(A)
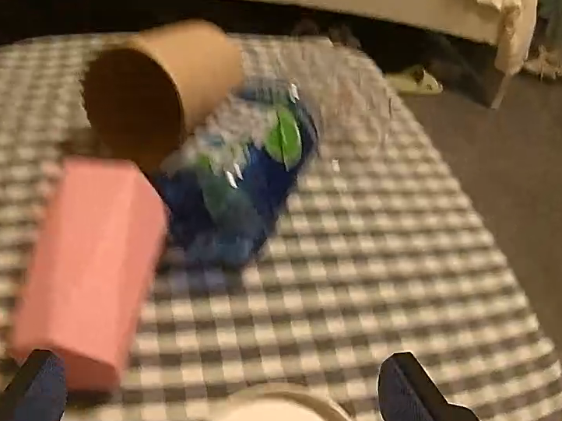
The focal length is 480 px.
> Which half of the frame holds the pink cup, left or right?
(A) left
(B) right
A
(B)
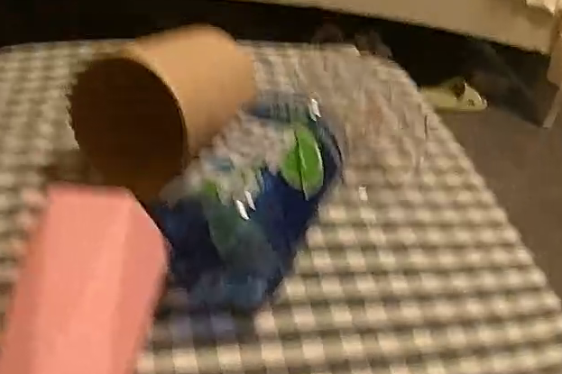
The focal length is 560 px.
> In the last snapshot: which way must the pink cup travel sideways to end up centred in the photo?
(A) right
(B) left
A
